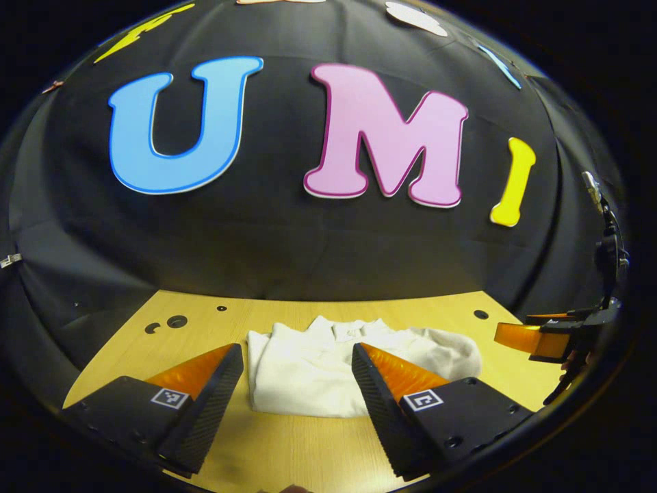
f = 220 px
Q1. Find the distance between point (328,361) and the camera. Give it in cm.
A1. 34.6 centimetres, roughly.

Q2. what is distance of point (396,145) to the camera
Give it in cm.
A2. Depth: 35.1 centimetres.

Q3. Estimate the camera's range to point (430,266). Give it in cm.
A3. Point (430,266) sits about 52.3 centimetres away.

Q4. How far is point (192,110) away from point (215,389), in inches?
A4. Around 17.4 inches.

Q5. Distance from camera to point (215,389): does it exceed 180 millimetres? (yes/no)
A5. no

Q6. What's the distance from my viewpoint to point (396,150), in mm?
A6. Depth: 355 millimetres.

